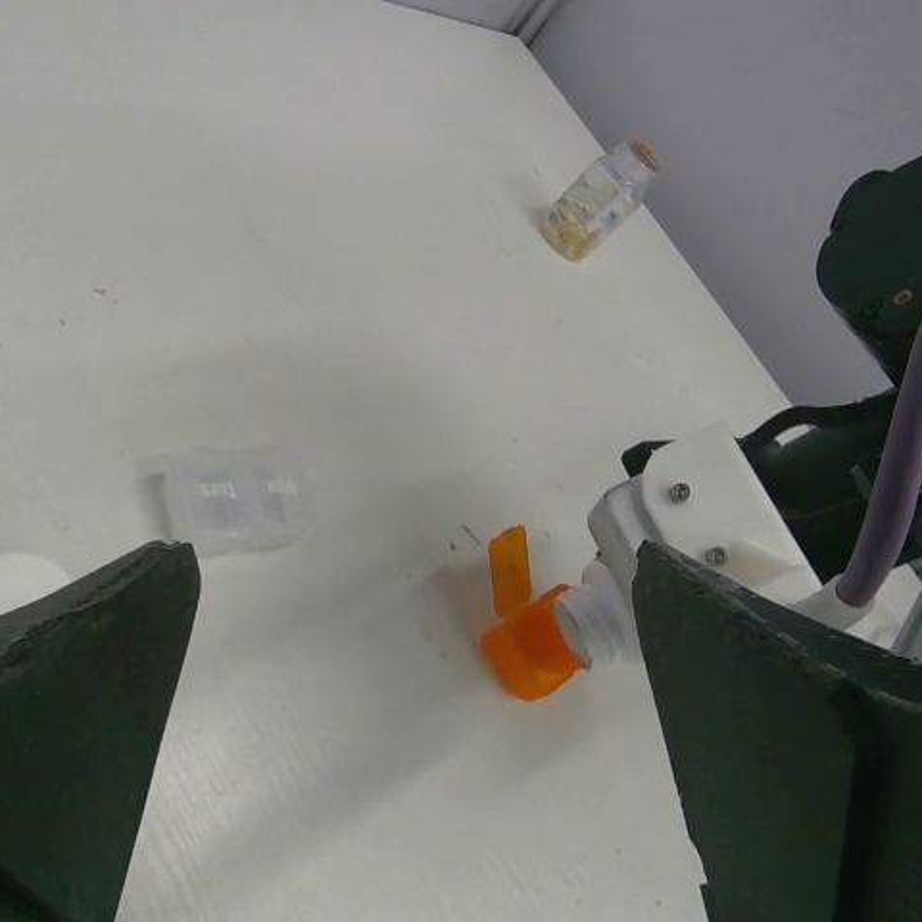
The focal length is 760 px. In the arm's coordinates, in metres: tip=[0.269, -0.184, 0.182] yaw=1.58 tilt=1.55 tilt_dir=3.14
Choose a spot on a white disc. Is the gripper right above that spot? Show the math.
White disc: pixel (0, 584)
Going straight down, the gripper lands at: (159, 770)
Gap right in the picture ≈ -0.069 m
Gap up in the picture ≈ 0.051 m
Picture right, in the arm's axes = (cos(yaw), sin(yaw)) = (cos(1.58), sin(1.58)) = (-0.009, 1.000)
Picture up, in the arm's axes = (-sin(yaw), cos(yaw)) = (-1.000, -0.009)
Move = gap right × picture right + gap up × picture up = -0.069 × (-0.009, 1.000) + 0.051 × (-1.000, -0.009) = (-0.050, -0.069) m
Target = tip + move = (0.269, -0.184) + (-0.050, -0.069) = (0.219, -0.253) m
Distance to move = √((-0.050)² + (-0.069)²) = 0.085 m
Lined up (within 0.02 m)? 0.085 ≥ 0.02, so no
